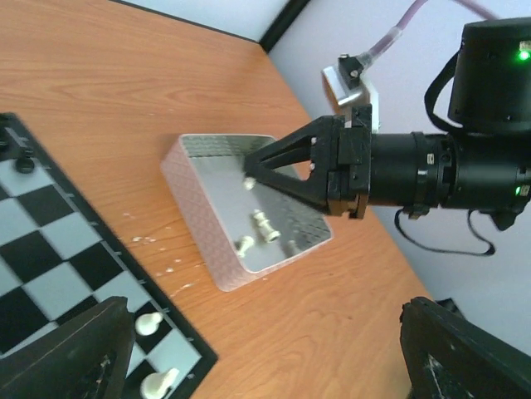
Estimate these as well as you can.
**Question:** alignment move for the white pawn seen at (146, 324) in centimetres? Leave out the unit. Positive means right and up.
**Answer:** -9.3, -12.0

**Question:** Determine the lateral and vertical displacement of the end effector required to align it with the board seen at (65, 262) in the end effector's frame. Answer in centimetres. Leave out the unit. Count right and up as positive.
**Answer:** -15.3, -7.3

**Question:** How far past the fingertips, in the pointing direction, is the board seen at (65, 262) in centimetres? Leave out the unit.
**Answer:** 12.9

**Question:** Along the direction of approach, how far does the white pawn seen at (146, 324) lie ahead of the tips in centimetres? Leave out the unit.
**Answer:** 11.4

